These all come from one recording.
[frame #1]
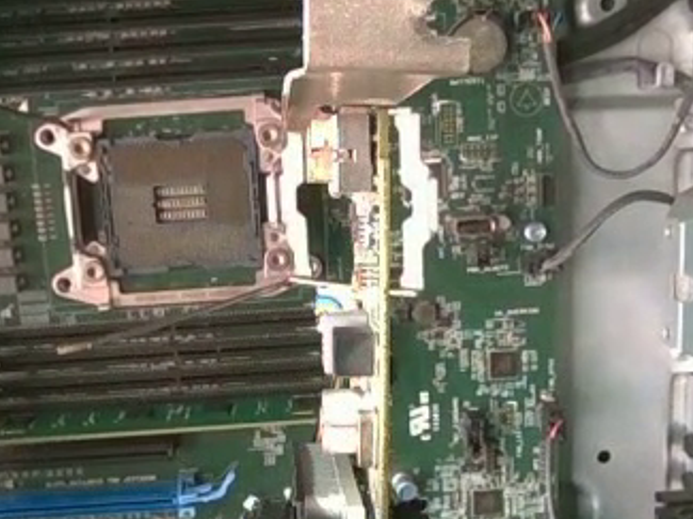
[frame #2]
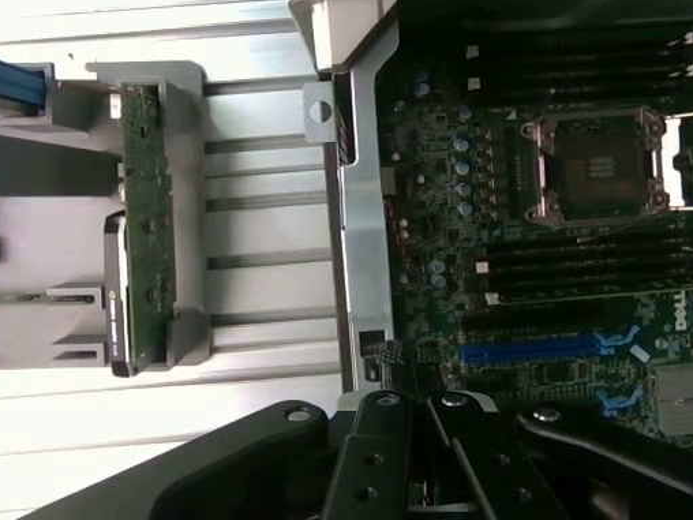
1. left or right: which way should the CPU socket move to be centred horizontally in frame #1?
Right
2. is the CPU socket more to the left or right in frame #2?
Right
